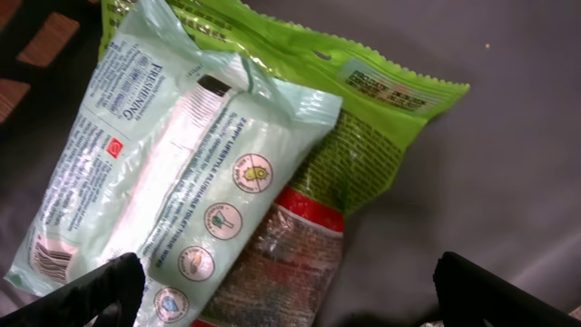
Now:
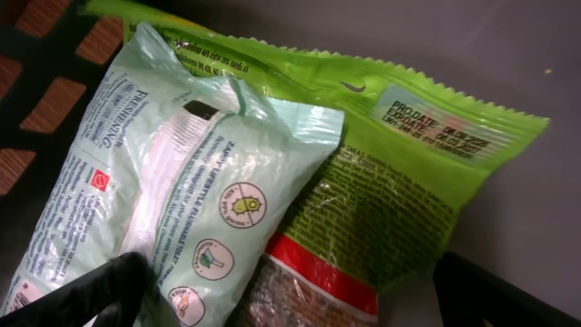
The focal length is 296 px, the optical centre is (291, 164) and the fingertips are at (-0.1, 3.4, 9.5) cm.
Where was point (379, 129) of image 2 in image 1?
[345, 90]
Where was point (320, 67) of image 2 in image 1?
[294, 37]
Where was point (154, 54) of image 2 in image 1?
[160, 22]
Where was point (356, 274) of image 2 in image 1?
[328, 202]
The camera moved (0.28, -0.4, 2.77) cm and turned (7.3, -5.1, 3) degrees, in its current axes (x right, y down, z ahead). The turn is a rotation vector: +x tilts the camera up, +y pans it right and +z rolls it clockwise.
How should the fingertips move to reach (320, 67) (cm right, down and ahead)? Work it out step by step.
In image 1: (294, 37)
Lens distortion: small
With the camera's turn undone = (294, 37) rotated by (-7.3, 5.1, -3) degrees = (314, 79)
Parallax in y = 79 - 67 = 12 px
Pixels from centre = 79 - 164 = -85 px
Depth = (focal length * move down - pixels from centre * move ahead) / parallax = (296 * (-0.4) - (-85) * 2.77) / 12 = (-118.4 - (-235.45)) / 12 = 117.05 / 12 = 9.8 cm
Right of the camera = (x - centre x) * depth / focal length = (320 - 291) * 9.8 / 296 = 1.0 cm
Down from the camera = (y - centre y) * depth / focal length = (67 - 164) * 9.8 / 296 = -3.2 cm
From the fingertips = (right, down, depth) - fingertips = (1.0, -3.2, 9.8) - (-0.1, 3.4, 9.5) = (1.1, -6.6, 0.3) cm
Between the fingers? no
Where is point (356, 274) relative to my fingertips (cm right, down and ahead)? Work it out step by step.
In image 1: (328, 202)
Lens distortion: small
With the camera's turn undone = (328, 202) rotated by (-7.3, 5.1, -3) degrees = (359, 239)
Parallax in y = 239 - 274 = -35 px
Pixels from centre = 239 - 164 = 75 px
Depth = (focal length * move down - pixels from centre * move ahead) / parallax = (296 * (-0.4) - 75 * 2.77) / (-35) = (-118.4 - 207.75) / (-35) = -326.15 / (-35) = 9.3 cm
Right of the camera = (x - centre x) * depth / focal length = (356 - 291) * 9.3 / 296 = 2.0 cm
Down from the camera = (y - centre y) * depth / focal length = (274 - 164) * 9.3 / 296 = 3.5 cm
From the fingertips = (right, down, depth) - fingertips = (2.0, 3.5, 9.3) - (-0.1, 3.4, 9.5) = (2.1, 0.1, -0.2) cm
Between the fingers? maybe
